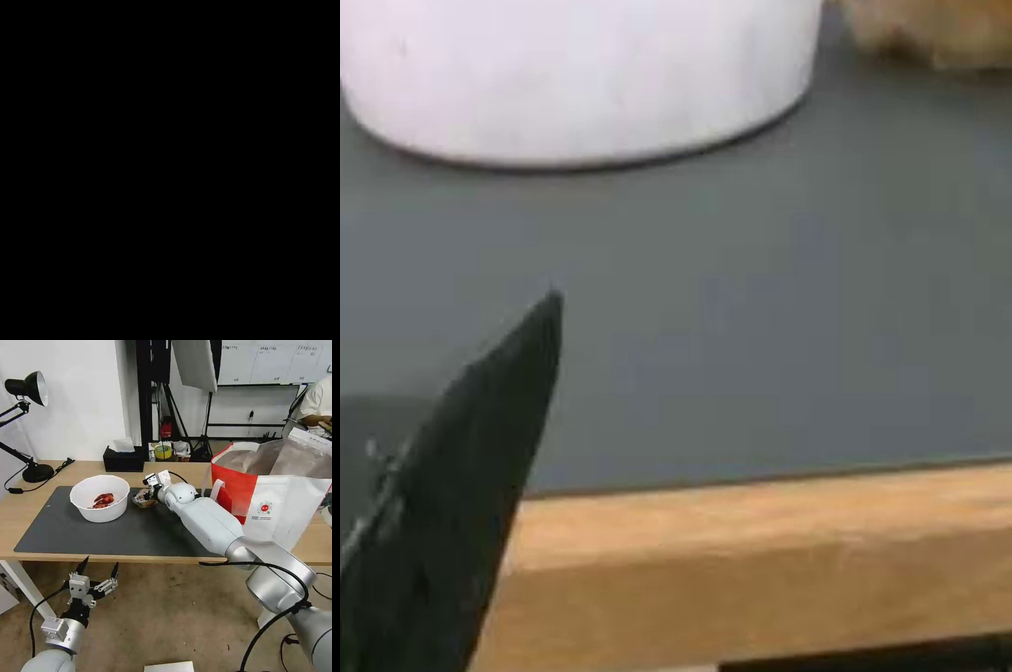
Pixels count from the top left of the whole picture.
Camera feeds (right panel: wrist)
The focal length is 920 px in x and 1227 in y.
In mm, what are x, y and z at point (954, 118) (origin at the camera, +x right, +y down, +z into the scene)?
(119, -70, 376)

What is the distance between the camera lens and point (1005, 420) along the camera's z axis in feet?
0.707

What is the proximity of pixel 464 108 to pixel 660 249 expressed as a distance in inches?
3.41

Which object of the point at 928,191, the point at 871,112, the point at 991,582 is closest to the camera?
the point at 991,582

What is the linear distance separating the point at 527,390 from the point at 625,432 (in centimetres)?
10.0

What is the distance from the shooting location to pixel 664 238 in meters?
0.299

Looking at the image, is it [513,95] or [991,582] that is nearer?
[991,582]

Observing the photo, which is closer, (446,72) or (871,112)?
(446,72)

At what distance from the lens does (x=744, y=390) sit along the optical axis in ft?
0.762

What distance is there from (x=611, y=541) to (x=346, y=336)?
0.336ft

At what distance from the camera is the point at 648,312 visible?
26.4cm

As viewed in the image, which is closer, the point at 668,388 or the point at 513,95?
the point at 668,388

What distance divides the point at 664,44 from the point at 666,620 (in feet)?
0.567

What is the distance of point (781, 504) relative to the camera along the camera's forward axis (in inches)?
7.99

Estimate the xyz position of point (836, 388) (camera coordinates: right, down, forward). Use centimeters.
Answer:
(4.2, 1.0, 23.1)

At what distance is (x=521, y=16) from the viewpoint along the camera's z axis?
0.313 metres

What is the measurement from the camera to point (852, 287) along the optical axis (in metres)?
0.270

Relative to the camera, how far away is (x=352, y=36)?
0.343m

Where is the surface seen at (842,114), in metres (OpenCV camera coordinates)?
(0.072, -0.071, 0.385)

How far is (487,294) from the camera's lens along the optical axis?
0.276 m

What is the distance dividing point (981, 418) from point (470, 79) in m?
0.196

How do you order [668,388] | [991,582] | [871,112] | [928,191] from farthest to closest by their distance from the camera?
[871,112], [928,191], [668,388], [991,582]
